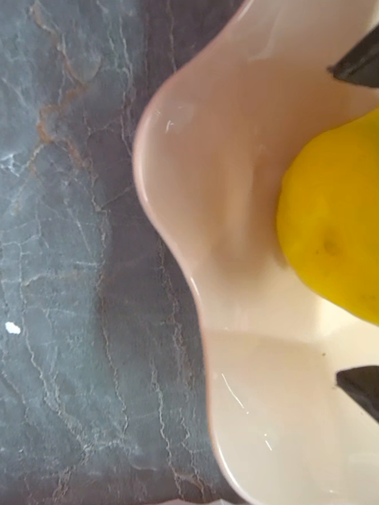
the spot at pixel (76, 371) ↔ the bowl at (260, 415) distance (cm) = 9.6
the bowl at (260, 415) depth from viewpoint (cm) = 12.0
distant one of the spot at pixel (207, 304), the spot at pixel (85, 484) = spot at pixel (85, 484)
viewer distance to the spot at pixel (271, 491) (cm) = 11.5
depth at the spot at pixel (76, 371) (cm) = 18.4
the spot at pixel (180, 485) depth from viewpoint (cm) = 19.5
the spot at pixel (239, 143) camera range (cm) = 11.1
